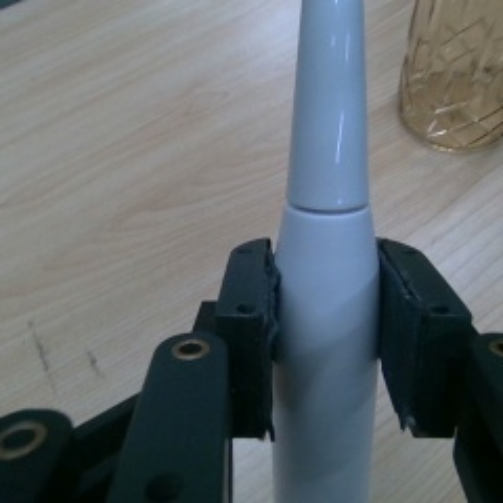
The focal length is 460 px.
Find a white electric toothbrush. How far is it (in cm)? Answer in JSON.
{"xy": [327, 258], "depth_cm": 8.5}
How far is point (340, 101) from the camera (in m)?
0.079
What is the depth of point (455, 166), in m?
0.266
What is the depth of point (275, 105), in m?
0.294
